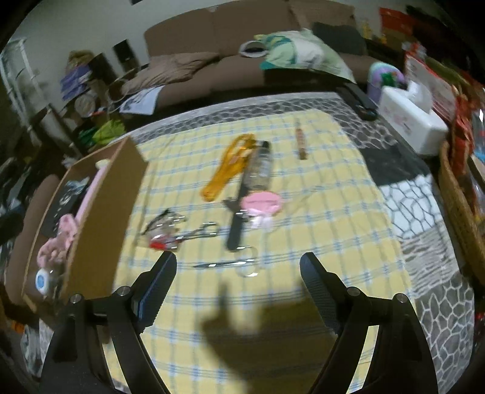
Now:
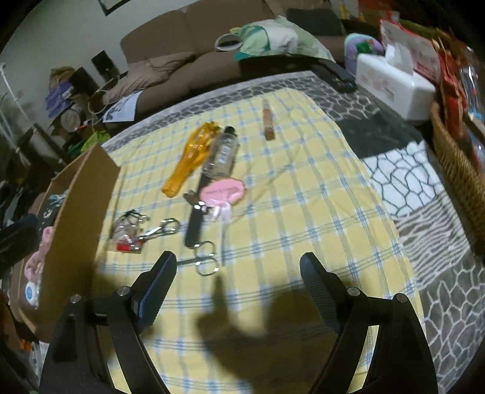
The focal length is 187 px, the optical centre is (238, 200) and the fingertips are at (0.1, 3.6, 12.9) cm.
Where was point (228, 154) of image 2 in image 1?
[266, 169]
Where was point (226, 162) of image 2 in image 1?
[264, 176]
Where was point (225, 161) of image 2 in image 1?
[264, 175]
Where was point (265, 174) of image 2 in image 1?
[299, 191]
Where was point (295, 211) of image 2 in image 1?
[324, 227]
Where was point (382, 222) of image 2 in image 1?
[390, 242]
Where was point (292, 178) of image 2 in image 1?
[323, 197]
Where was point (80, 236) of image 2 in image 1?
[107, 229]
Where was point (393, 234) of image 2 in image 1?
[398, 252]
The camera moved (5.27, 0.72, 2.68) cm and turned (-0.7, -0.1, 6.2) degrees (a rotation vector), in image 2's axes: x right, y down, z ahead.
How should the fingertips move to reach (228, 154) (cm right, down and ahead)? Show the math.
Same point in image 1: (266, 169)
Lens distortion: small
Without the rotation = (266, 169) rotated by (0.7, 0.1, -6.2) degrees = (263, 164)
Parallax in x = 263 − 228 = 35 px
Pixels from centre = 263 − 238 = 25 px
Depth = (focal length × move right − pixels from centre × move ahead) ÷ parallax = (187 × 5.27 − 25 × 2.68) ÷ 35 = (985.49 − 67) ÷ 35 = 918.49 ÷ 35 = 26.2 cm
Right of the camera ≈ -1.3 cm
Down from the camera ≈ -6.6 cm
From the fingertips = (right, down, depth) − fingertips = (-1.3, -6.6, 26.2) − (0.1, 3.6, 12.9) = (-1.4, -10.2, 13.3) cm
Between the fingers? no
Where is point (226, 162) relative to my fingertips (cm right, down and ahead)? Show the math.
Same point in image 1: (264, 176)
Lens distortion: small
Without the rotation = (264, 176) rotated by (0.7, 0.1, -6.2) degrees = (262, 171)
Parallax in x = 262 − 226 = 36 px
Pixels from centre = 262 − 238 = 24 px
Depth = (focal length × move right − pixels from centre × move ahead) ÷ parallax = (187 × 5.27 − 24 × 2.68) ÷ 36 = (985.49 − 64.32) ÷ 36 = 921.17 ÷ 36 = 25.6 cm
Right of the camera = (x − centre x) × depth ÷ focal length = (226 − 238) × 25.6 ÷ 187 = -1.6 cm
Down from the camera = (y − centre y) × depth ÷ focal length = (162 − 200) × 25.6 ÷ 187 = -5.2 cm
From the fingertips = (right, down, depth) − fingertips = (-1.6, -5.2, 25.6) − (0.1, 3.6, 12.9) = (-1.7, -8.8, 12.7) cm
Between the fingers? no
